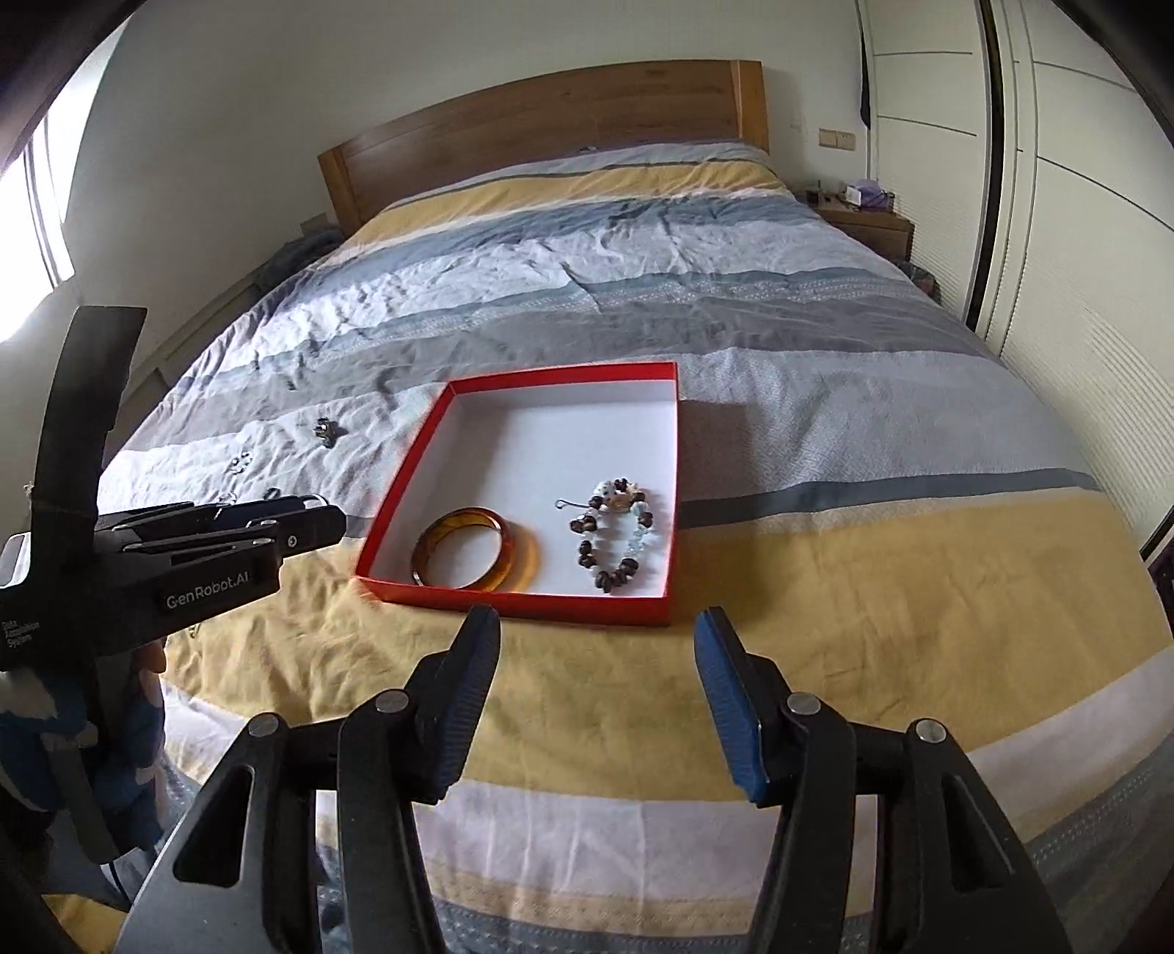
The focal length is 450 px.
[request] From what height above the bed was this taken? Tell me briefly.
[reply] The camera is at 230 millimeters.
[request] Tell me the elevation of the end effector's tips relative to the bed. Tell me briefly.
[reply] The drop is 111 millimeters.
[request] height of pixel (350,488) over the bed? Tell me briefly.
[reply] Its height is 0 millimeters.
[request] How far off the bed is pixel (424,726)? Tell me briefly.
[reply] Its height is 158 millimeters.
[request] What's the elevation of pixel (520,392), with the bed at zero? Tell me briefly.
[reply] Its height is 19 millimeters.
